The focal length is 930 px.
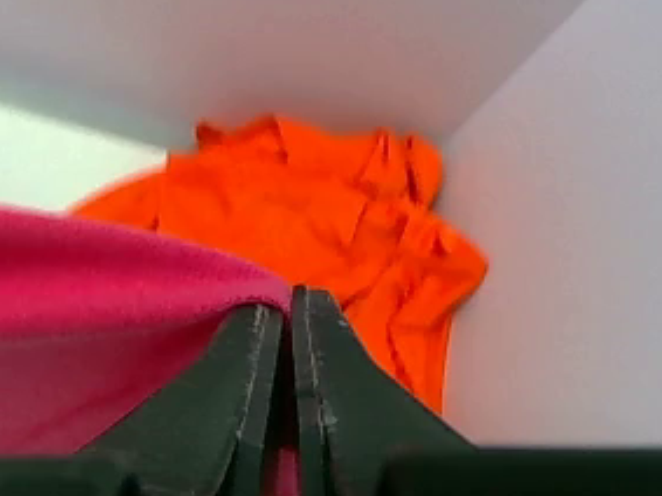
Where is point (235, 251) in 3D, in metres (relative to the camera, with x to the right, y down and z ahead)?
(-0.068, 0.002, 0.647)

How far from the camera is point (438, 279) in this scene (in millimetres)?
667

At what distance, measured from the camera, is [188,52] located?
64.8cm

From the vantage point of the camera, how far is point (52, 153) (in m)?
0.65

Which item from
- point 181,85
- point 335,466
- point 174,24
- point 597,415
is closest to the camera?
point 335,466

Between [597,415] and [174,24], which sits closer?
[597,415]

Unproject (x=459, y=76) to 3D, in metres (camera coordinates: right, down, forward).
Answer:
(0.095, -0.128, 0.684)

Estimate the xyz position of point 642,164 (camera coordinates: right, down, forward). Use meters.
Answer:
(0.182, -0.049, 0.548)

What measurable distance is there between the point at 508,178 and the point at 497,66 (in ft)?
0.28

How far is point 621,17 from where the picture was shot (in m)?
0.59

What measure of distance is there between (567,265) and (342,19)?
0.22m

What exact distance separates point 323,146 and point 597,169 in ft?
0.66

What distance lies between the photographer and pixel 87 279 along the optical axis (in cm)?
15.6

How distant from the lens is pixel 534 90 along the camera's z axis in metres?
0.66

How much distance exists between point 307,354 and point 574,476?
7.6 centimetres

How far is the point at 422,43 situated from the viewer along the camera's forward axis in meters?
0.65

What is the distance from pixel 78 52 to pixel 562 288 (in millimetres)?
368

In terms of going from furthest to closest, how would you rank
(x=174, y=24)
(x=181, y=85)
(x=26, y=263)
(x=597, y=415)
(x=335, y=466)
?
(x=181, y=85)
(x=174, y=24)
(x=597, y=415)
(x=26, y=263)
(x=335, y=466)

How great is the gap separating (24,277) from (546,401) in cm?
46.7

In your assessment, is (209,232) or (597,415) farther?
(209,232)

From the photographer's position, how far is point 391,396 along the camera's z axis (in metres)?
0.10

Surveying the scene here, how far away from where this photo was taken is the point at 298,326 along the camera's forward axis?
123 mm
